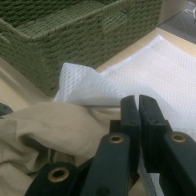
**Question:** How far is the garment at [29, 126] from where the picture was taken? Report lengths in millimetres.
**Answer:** 120

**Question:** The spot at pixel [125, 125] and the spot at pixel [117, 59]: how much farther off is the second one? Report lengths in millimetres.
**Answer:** 330

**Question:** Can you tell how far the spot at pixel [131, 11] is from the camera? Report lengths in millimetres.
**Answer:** 371

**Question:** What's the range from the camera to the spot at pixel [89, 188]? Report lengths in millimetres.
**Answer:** 49

